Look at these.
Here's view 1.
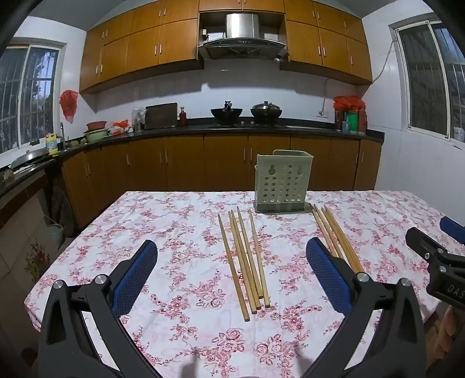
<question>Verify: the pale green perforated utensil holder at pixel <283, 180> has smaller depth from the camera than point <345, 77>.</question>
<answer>Yes.</answer>
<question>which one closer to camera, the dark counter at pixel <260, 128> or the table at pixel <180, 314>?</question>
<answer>The table.</answer>
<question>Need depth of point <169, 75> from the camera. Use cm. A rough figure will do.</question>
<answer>173 centimetres.</answer>
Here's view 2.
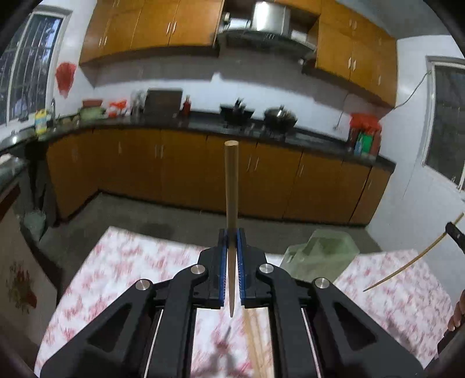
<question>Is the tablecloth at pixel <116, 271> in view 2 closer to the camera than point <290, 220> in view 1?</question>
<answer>Yes.</answer>
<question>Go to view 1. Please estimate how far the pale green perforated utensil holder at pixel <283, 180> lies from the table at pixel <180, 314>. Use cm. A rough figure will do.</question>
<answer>34 centimetres.</answer>
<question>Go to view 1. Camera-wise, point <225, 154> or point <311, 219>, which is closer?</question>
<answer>Point <311, 219>.</answer>
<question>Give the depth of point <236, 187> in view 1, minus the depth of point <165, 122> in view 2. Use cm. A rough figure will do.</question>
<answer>31 centimetres.</answer>
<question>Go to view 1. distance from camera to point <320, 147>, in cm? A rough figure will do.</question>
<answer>147 centimetres.</answer>
